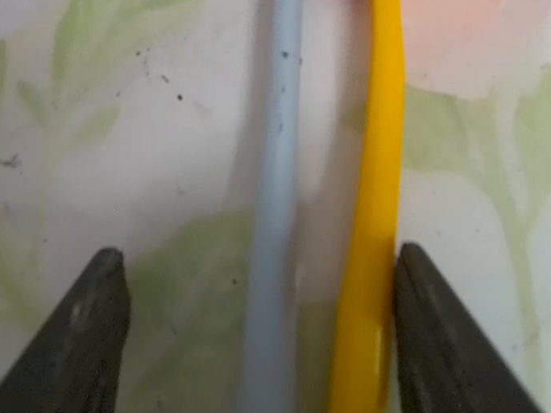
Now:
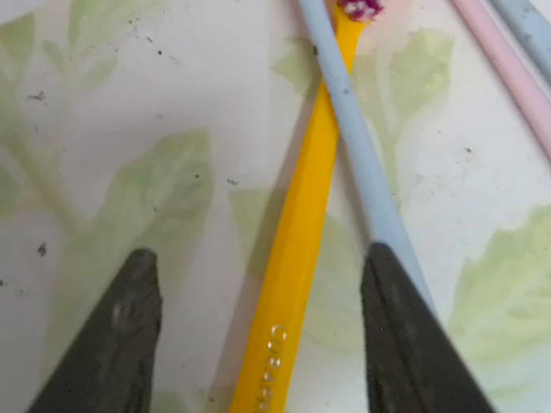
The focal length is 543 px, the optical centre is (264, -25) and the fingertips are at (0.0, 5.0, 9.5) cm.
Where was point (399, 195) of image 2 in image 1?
[536, 314]
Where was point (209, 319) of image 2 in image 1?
out of view
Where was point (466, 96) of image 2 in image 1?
out of view
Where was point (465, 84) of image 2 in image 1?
out of view
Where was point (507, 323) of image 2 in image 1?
out of view
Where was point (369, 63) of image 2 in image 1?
[484, 111]
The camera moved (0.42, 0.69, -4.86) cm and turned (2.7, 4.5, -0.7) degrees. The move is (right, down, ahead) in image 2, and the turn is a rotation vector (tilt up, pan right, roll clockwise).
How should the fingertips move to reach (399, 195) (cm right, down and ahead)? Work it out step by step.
Match in image 1: (536, 314)
Lens distortion: small
With the camera's turn undone = (536, 314) rotated by (-2.7, -4.5, 0.7) degrees = (488, 341)
Shift in y = 341 - 195 = 146 px
Pixels from centre = 341 - (-25) = 366 px
Depth = (focal length * move down - pixels from centre * move ahead) / shift = (543 * 0.69 - 366 * (-4.86)) / 146 = (374.67 - (-1778.76)) / 146 = 2153.43 / 146 = 14.7 cm
Right of the camera ~ 3.7 cm
Down from the camera ~ 5.6 cm
Offset = (right, down, depth) - fingertips = (3.7, 5.6, 14.7) - (0.0, 5.0, 9.5) = (3.7, 0.6, 5.2) cm
Is that point where the fingertips would close? no
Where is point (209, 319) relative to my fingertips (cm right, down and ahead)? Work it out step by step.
Match in image 1: out of view, so can't triangulate
Depth ~ 13.5 cm
Right of the camera ~ -1.4 cm
Down from the camera ~ 8.0 cm
Offset = (right, down, depth) - fingertips = (-1.4, 8.0, 13.5) - (0.0, 5.0, 9.5) = (-1.4, 3.0, 4.0) cm
Is that point where the fingertips would close? no
